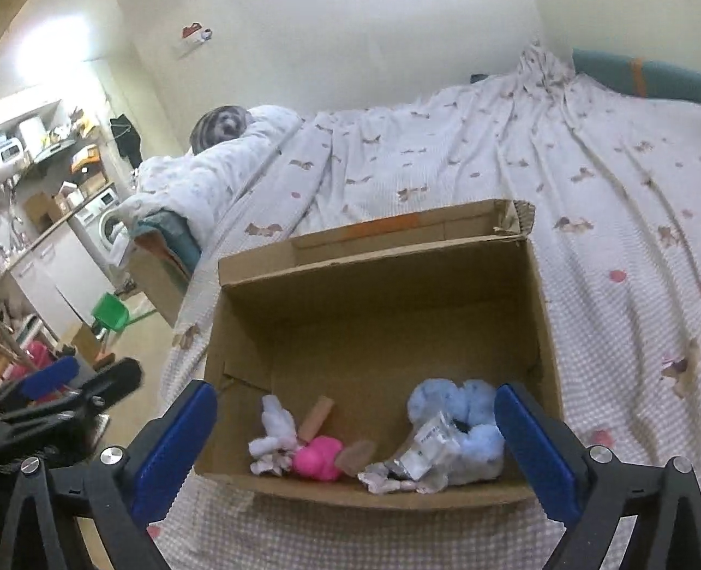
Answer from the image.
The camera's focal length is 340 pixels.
Can you tell me which is farther away, the surface at (x=537, y=417) or the surface at (x=232, y=336)? Answer: the surface at (x=232, y=336)
What depth does the camera see the surface at (x=414, y=516) at? Answer: approximately 218 millimeters
Which one's further back, the surface at (x=265, y=221) or the surface at (x=253, y=482)? Answer: the surface at (x=265, y=221)
I'd like the distance from the camera to the surface at (x=305, y=267). Answer: approximately 291 millimeters
What's the depth of the surface at (x=458, y=542) in this frame? Answer: approximately 189 millimeters
